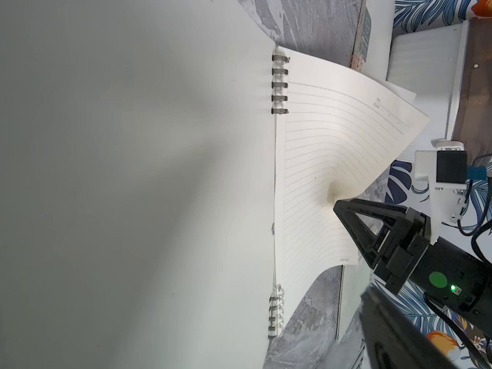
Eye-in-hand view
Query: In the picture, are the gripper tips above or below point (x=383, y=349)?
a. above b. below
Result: a. above
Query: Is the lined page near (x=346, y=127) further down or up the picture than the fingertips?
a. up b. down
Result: a. up
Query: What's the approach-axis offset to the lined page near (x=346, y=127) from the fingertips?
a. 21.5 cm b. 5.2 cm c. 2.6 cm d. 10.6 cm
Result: a. 21.5 cm
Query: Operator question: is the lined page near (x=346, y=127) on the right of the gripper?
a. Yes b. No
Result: a. Yes
